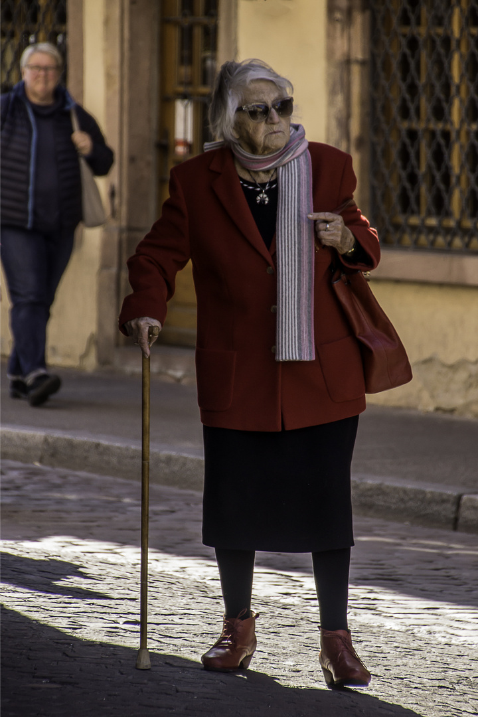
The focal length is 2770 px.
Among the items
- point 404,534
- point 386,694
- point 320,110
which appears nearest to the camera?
point 386,694

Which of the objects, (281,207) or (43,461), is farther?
(43,461)

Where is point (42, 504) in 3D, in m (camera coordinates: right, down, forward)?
(-0.96, 0.71, 13.50)

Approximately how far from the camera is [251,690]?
8.05 metres

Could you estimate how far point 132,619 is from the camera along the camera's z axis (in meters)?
9.42

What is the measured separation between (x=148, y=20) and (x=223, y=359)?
1316 centimetres

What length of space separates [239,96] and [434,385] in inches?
395

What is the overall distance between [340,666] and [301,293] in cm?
111

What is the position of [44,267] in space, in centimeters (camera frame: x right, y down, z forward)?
(-126, -59, 1806)

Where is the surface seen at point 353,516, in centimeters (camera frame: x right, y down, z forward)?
(57, 79, 1378)

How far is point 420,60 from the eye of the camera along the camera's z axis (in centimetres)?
1841

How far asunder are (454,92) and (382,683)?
396 inches

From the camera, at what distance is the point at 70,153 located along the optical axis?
18078mm

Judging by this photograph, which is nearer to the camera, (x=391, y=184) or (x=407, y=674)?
(x=407, y=674)

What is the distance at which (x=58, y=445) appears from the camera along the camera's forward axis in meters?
15.9

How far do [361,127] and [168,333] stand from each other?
3377mm

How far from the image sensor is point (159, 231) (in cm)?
848

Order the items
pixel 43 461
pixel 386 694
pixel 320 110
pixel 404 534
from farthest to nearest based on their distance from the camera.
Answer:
pixel 320 110, pixel 43 461, pixel 404 534, pixel 386 694

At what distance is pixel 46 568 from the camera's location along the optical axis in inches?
423

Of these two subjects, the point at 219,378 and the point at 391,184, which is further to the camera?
the point at 391,184

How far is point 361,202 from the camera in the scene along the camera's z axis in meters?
19.1

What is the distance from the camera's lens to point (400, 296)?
18406 millimetres

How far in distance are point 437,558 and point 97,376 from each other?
9.69 metres
